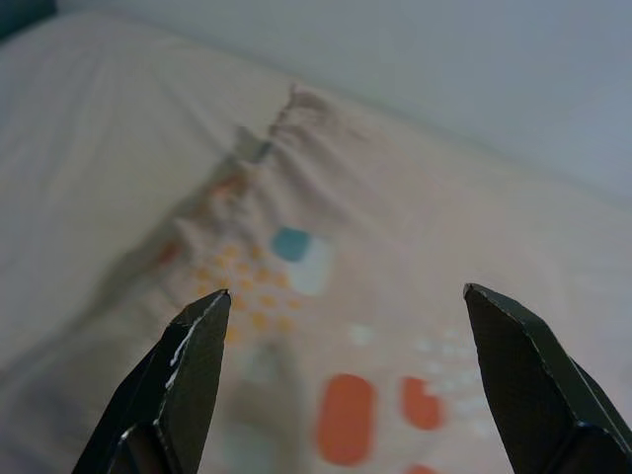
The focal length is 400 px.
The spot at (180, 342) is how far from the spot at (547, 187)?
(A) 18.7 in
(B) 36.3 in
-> B
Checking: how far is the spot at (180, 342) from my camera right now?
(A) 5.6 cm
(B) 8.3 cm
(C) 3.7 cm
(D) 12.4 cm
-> B
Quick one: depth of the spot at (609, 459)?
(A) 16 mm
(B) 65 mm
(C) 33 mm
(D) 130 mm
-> B
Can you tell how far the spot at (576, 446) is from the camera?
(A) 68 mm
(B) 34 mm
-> A
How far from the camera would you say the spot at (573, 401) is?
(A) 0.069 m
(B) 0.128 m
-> A
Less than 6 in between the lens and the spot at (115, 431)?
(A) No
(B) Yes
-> B
